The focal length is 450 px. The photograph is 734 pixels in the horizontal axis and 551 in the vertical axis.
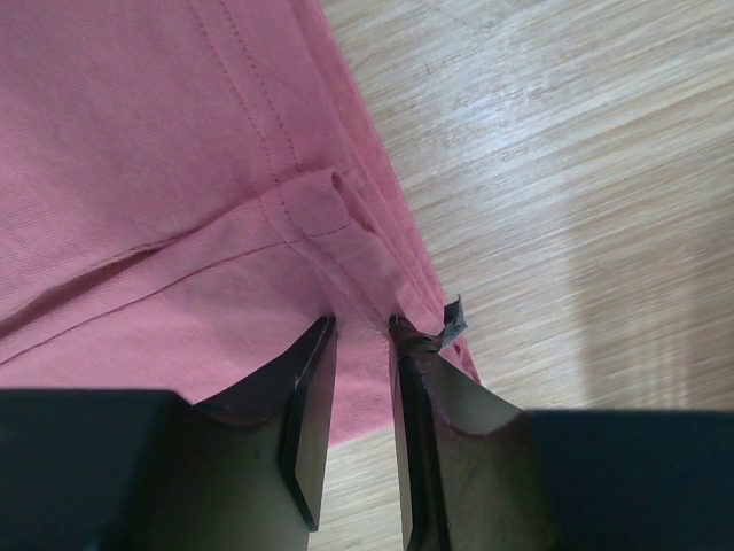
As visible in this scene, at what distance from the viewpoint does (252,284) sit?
0.139m

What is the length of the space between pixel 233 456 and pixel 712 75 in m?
0.149

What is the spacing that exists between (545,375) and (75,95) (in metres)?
0.178

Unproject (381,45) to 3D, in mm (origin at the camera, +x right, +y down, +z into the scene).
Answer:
(3, -56, 108)

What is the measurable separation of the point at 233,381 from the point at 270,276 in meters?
0.049

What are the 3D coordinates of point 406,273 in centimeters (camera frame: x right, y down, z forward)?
(1.2, 0.0, 14.0)

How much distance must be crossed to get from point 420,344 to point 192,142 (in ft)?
0.259

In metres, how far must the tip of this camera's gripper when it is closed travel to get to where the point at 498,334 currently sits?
0.051

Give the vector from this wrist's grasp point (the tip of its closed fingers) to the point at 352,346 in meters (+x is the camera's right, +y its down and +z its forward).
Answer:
(-0.003, 0.007, 0.006)

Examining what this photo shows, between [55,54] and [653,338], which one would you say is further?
[653,338]

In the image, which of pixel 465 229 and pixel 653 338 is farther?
pixel 653 338

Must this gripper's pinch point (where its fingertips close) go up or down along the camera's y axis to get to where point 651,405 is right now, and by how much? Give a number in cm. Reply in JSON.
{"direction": "down", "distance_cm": 3.9}

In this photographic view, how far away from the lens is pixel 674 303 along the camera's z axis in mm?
163

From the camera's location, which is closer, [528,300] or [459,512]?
[459,512]

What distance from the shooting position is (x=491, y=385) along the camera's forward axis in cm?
17.6

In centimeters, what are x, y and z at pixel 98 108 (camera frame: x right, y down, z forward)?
(-6.6, -4.1, 10.9)

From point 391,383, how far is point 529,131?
0.092 metres

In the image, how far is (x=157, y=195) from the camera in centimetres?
12.1

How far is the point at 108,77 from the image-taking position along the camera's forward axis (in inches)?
4.15

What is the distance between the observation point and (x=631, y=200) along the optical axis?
0.454 feet

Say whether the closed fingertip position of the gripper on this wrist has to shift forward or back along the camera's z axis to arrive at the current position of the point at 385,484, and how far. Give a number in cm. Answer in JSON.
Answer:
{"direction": "forward", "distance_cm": 5.6}

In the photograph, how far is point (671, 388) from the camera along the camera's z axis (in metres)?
0.189

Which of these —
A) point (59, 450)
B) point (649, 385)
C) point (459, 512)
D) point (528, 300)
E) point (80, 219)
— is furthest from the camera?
point (649, 385)

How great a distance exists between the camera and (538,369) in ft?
0.571

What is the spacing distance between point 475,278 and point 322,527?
0.503 feet

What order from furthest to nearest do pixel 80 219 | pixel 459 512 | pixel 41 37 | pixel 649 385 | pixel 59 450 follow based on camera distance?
1. pixel 649 385
2. pixel 80 219
3. pixel 41 37
4. pixel 459 512
5. pixel 59 450

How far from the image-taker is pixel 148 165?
0.384 feet
